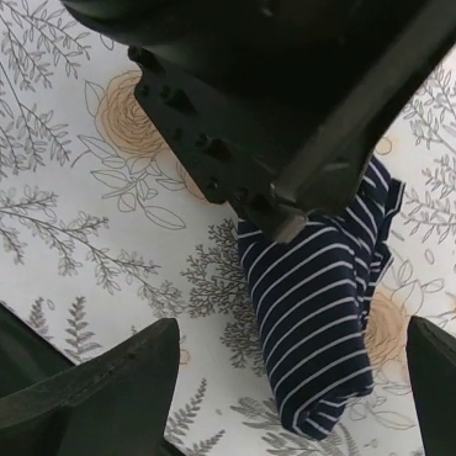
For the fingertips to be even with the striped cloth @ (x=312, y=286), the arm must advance 27 millimetres.
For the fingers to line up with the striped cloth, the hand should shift 7 millimetres right.
